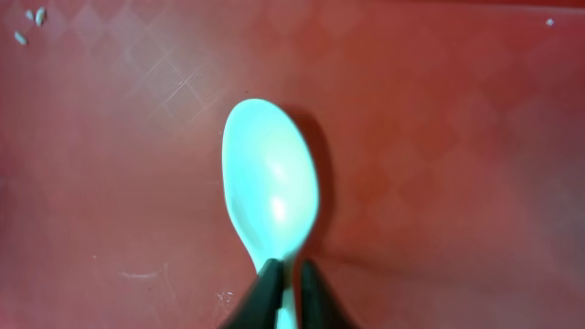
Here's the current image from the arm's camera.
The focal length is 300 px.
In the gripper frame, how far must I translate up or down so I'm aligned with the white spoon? A correction of 2.5cm up.
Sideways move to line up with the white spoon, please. Just about 0.6cm left.
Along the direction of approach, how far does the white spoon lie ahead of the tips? The white spoon: 1.0cm.
